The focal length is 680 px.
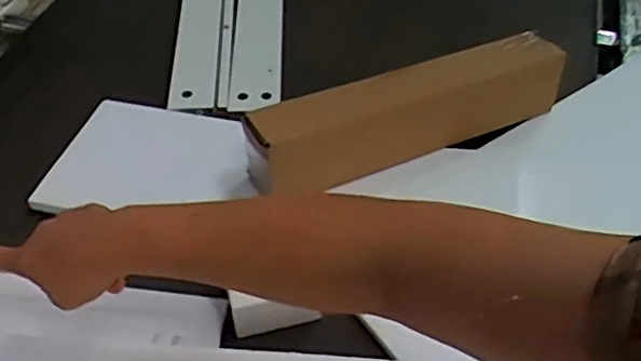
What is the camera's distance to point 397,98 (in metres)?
0.752

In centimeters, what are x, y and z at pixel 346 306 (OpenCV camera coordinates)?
(1.6, 7.7, 41.7)

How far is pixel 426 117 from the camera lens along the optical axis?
780mm

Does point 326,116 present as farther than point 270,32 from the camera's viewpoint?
No

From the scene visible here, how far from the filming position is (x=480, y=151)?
834 millimetres

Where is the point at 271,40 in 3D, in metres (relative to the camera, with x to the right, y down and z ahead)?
(-0.079, -0.226, 1.105)

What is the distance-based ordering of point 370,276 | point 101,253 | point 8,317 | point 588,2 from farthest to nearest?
1. point 588,2
2. point 8,317
3. point 101,253
4. point 370,276

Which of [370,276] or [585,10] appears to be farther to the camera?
[585,10]

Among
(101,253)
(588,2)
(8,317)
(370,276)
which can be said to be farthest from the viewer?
(588,2)

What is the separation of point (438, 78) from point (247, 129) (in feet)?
0.721

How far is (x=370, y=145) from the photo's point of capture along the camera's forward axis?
0.782 metres

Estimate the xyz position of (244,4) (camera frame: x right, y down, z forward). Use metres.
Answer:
(-0.128, -0.296, 1.155)

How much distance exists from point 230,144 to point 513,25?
2.830 ft

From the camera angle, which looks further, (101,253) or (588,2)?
(588,2)

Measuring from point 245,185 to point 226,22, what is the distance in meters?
0.372

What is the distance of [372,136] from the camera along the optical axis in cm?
77.6

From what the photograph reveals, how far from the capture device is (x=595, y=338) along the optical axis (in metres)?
0.285

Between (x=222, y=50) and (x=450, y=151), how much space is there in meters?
0.442

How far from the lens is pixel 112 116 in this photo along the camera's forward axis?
929 millimetres

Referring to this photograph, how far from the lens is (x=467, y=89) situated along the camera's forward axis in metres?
0.758

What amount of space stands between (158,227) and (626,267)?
28.8 cm

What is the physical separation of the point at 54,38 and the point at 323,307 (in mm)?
857

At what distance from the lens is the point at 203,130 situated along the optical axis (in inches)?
35.73
